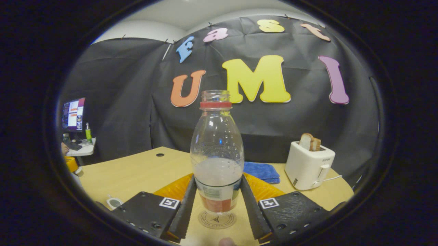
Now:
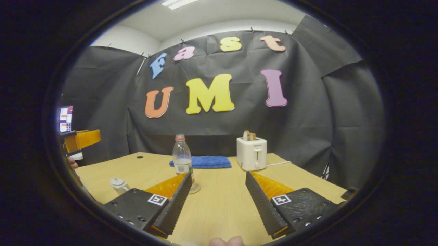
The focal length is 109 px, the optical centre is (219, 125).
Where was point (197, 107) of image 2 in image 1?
[239, 95]
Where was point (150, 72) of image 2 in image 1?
[176, 56]
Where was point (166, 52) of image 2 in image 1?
[194, 35]
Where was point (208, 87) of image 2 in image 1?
[252, 70]
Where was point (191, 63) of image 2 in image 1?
[225, 44]
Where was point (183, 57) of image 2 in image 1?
[215, 38]
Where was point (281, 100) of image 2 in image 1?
[344, 97]
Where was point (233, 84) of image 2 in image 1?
[286, 69]
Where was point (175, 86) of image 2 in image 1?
[208, 69]
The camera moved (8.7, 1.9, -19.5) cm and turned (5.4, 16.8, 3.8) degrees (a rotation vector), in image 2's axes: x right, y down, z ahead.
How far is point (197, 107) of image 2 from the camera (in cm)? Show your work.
In image 1: (239, 95)
Lens distortion: too large to triangulate
Depth ≈ 74.8 cm
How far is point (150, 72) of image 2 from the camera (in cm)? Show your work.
In image 1: (176, 56)
Lens distortion: too large to triangulate
Depth ≈ 96.4 cm
